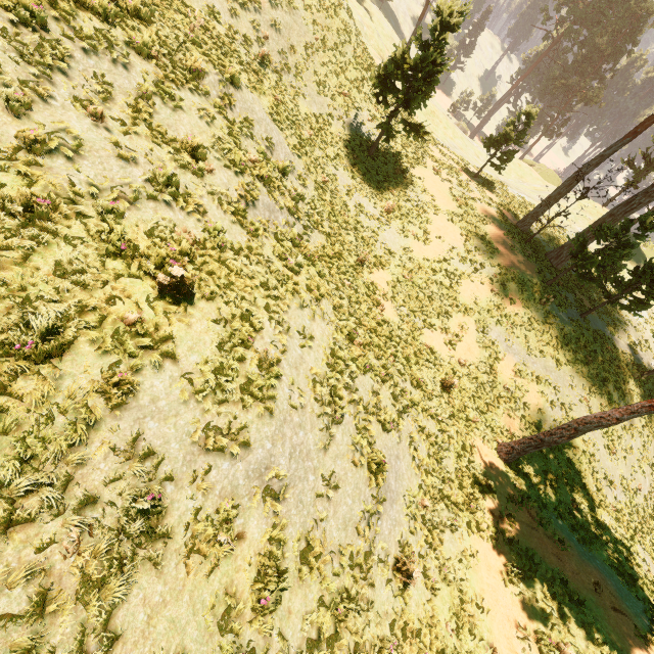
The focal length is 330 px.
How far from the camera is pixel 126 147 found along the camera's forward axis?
715 cm

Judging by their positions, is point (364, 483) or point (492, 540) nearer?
point (364, 483)

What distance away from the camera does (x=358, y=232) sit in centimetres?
1773

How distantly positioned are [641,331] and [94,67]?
37.5m

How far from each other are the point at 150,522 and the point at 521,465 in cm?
1642

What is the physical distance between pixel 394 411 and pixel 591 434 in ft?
48.5

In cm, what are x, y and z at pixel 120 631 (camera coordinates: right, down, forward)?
(-231, 340, 366)

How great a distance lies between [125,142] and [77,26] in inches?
113

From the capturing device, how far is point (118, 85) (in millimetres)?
7793

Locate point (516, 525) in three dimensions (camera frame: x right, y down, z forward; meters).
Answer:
(7.55, 7.92, 13.02)

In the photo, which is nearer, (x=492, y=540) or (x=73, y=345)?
(x=73, y=345)

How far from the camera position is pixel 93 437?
435 cm

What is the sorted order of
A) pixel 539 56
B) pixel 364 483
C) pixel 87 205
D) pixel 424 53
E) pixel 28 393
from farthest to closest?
pixel 539 56, pixel 424 53, pixel 364 483, pixel 87 205, pixel 28 393

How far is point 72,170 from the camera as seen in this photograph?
19.7 feet

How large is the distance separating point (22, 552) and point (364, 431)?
23.6ft

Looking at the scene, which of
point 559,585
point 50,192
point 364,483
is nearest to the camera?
point 50,192

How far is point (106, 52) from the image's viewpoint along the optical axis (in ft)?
25.2

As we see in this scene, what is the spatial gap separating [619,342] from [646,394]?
4053mm

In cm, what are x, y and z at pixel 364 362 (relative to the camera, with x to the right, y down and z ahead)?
(121, 114, 1062)

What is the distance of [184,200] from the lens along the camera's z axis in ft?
25.8

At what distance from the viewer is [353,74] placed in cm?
2319

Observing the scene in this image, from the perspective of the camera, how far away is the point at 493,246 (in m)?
21.6

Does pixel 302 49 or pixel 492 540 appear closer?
pixel 492 540
